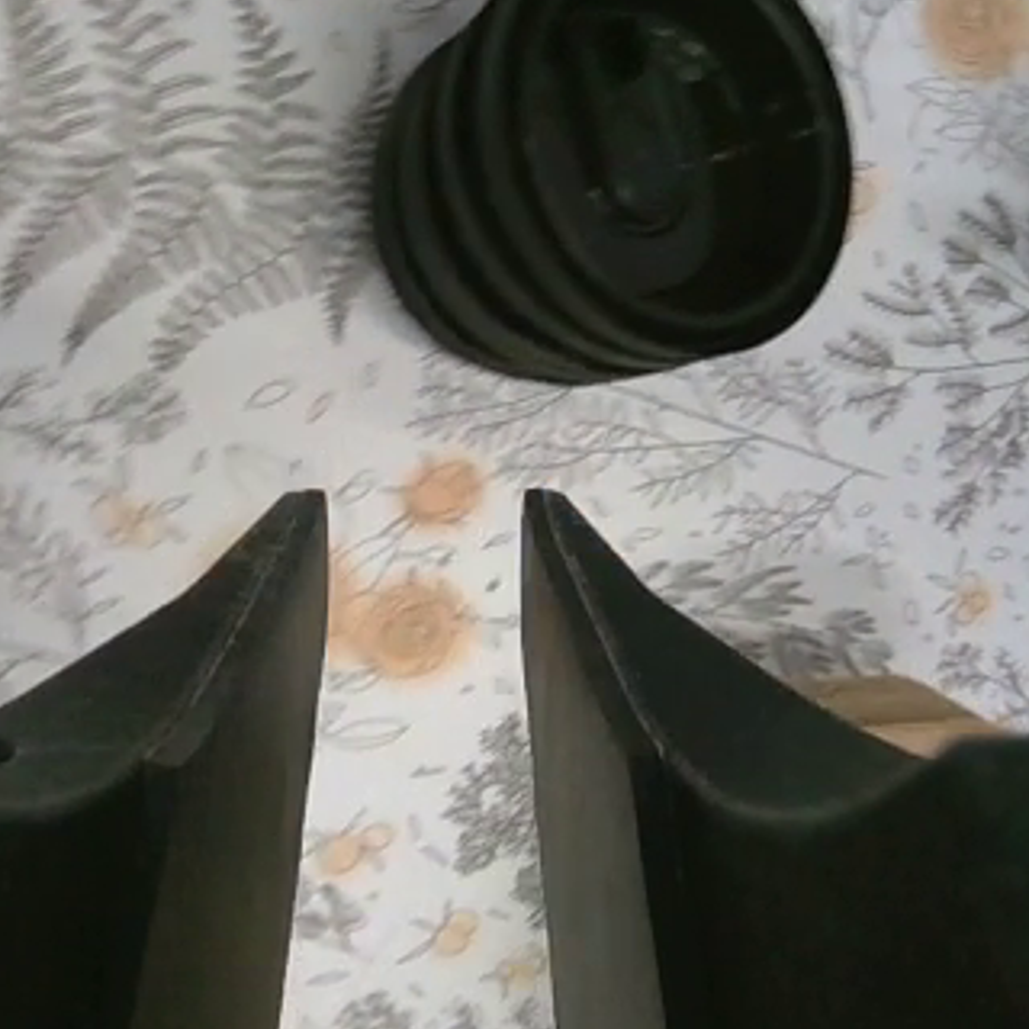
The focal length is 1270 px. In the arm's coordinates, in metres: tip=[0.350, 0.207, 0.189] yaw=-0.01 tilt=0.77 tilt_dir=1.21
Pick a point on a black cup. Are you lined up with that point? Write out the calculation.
Black cup: at (612, 184)
Going straight down, the gripper lands at: (212, 331)
Error right in the picture ~ 0.072 m
Error up in the picture ~ 0.037 m
Picture right, in the arm's axes = (cos(yaw), sin(yaw)) = (cos(-0.01), sin(-0.01)) = (1.000, -0.010)
Picture up, in the arm's axes = (-sin(yaw), cos(yaw)) = (0.010, 1.000)
Move = error right * picture right + error up * picture up = 0.072 * (1.000, -0.010) + 0.037 * (0.010, 1.000) = (0.072, 0.036) m
Target = tip + move = (0.350, 0.207) + (0.072, 0.036) = (0.422, 0.243) m
Length of the move = sqrt(0.072**2 + 0.036**2) = 0.080 m
Lined up (within 0.02 m)? 0.080 >= 0.02, so no
